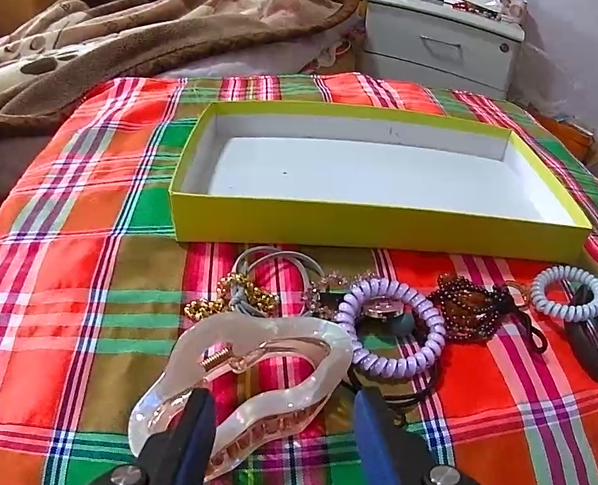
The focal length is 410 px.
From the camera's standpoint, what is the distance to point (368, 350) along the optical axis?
0.19 metres

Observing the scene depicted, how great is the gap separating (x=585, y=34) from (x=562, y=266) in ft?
4.21

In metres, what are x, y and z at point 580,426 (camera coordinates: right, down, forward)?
(0.146, 0.088, 0.154)

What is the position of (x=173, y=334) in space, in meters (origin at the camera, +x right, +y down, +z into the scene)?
(-0.061, 0.044, 0.186)

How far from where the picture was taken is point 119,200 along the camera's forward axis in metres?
0.27

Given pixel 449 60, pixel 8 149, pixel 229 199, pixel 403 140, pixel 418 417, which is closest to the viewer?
pixel 418 417

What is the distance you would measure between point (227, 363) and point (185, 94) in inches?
13.60

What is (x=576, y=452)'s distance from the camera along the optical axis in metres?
0.14

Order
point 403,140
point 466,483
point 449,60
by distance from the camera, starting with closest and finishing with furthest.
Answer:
point 466,483 < point 403,140 < point 449,60

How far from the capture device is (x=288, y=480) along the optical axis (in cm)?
13.7

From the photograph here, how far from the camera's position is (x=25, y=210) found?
0.25 meters

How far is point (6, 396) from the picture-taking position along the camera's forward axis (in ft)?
0.48

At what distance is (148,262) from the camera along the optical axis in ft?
0.73

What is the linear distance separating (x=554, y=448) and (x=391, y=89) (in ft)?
1.35

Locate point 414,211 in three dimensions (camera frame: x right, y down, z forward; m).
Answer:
(0.065, -0.018, 0.221)

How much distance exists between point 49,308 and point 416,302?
19.5 cm

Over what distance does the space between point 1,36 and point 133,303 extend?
91.74 inches

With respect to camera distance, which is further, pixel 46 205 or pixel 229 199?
pixel 46 205

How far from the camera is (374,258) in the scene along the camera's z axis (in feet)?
0.77

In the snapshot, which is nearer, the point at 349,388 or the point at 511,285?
the point at 349,388

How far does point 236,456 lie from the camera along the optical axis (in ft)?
0.45

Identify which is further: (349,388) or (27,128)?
(27,128)

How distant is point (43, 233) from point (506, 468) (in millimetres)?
300
